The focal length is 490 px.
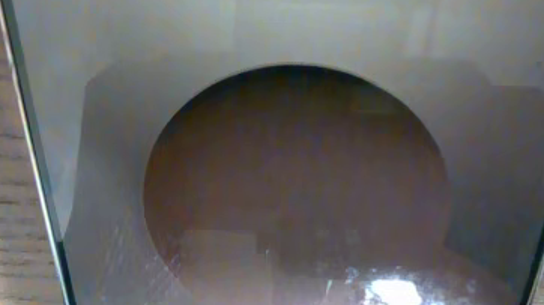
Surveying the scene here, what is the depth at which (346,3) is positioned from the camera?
60 mm

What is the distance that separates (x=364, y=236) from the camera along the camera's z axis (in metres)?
0.073

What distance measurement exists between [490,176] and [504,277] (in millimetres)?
19

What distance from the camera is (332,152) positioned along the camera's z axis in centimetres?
6.8

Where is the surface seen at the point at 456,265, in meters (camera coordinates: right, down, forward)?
(0.029, 0.018, 0.075)

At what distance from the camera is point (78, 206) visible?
7.4 cm

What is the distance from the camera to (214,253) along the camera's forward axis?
0.247 ft

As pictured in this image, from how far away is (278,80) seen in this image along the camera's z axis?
65 millimetres

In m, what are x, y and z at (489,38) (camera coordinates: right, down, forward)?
(0.028, -0.015, 0.061)

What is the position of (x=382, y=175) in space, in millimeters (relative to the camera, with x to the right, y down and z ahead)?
(16, 3, 69)

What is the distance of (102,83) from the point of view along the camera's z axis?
0.067 meters

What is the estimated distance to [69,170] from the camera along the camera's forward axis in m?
0.072

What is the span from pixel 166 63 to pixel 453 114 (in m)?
0.039

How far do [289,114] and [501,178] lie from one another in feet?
0.106

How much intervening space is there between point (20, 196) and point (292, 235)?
0.047m

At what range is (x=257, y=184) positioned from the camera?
7.1 centimetres
